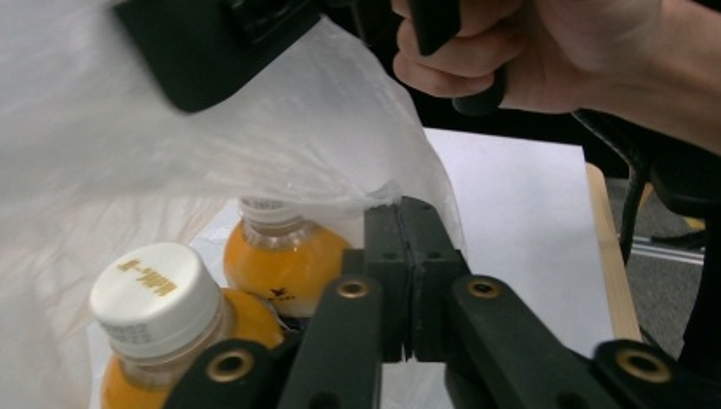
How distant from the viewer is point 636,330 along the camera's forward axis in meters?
0.276

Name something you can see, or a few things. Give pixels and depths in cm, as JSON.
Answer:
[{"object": "orange bottles", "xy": [283, 260], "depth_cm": 15.5}]

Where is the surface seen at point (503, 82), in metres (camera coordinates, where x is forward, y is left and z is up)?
(0.165, -0.063, 0.054)

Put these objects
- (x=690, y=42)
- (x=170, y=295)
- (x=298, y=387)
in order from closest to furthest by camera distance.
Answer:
(x=298, y=387)
(x=170, y=295)
(x=690, y=42)

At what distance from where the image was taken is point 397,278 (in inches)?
3.11

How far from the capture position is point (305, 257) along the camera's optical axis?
15.5cm

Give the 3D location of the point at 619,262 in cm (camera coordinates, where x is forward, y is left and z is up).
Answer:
(32.7, -22.7, -5.1)

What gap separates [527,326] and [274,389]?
0.134ft

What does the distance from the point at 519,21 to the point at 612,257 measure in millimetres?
274

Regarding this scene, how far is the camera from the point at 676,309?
1066 millimetres

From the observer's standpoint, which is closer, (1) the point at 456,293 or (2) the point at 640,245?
(1) the point at 456,293

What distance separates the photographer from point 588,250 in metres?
0.332

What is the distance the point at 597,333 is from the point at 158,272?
0.953 feet

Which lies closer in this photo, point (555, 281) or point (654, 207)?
point (555, 281)

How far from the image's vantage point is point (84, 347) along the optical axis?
27.4 centimetres

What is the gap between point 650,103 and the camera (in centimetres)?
17.4

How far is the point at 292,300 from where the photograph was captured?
6.29 inches
